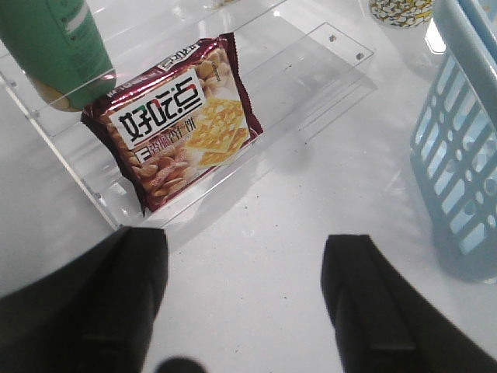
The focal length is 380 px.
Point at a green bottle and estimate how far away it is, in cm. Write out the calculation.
Position in the image: (55, 47)
Opposite edges: (19, 64), (98, 31)
Size in pixels = sqrt((98 - 19)**2 + (64 - 31)**2) = 86 px
True size ~ 6.3 cm
Distance = focal length * true size / size in pixels = 380 * 6.3 / 86 = 27.8 cm
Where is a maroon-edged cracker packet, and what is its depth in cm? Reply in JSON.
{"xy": [175, 120], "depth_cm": 32.6}
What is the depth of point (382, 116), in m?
0.442
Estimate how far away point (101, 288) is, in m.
0.085
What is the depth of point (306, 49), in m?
0.505
